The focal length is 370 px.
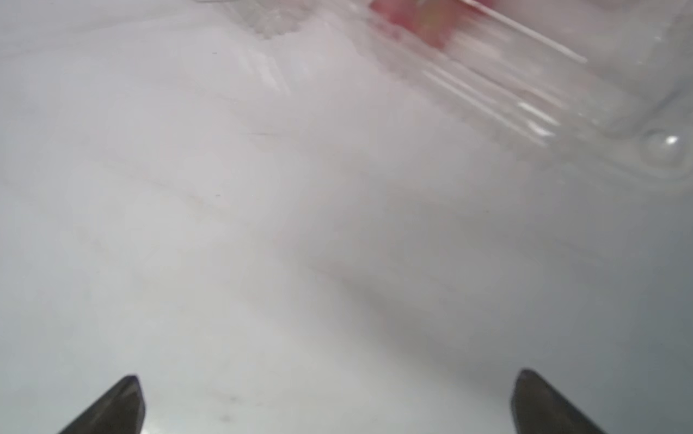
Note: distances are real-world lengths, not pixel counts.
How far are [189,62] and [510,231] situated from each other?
0.171 meters

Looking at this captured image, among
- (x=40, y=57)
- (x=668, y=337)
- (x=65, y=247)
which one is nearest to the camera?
(x=668, y=337)

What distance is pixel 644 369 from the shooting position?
0.428 feet

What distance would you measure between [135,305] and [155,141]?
2.98 inches

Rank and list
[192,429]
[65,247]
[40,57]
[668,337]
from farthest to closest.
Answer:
[40,57] > [65,247] > [192,429] > [668,337]

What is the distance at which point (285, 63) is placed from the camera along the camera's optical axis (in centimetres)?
17.4

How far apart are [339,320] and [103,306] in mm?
115

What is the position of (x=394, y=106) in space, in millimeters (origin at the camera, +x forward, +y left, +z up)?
(161, -21, 46)

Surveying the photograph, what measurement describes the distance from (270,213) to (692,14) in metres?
0.182

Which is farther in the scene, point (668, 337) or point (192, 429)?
point (192, 429)

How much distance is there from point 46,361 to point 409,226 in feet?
0.600

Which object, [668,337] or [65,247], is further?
[65,247]

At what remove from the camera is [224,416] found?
15.2cm

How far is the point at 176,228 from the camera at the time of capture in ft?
0.558

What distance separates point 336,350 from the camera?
0.487ft

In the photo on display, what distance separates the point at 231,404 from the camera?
152 millimetres

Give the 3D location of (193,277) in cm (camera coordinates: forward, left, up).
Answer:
(16.4, 7.0, -2.5)

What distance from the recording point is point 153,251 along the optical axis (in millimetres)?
170

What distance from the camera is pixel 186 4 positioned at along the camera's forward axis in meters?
0.192

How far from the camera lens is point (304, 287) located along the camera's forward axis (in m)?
0.155

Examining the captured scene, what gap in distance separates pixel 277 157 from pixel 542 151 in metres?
0.110

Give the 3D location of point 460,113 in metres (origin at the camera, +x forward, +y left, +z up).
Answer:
(0.155, -0.047, 0.041)

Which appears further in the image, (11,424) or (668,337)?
(11,424)
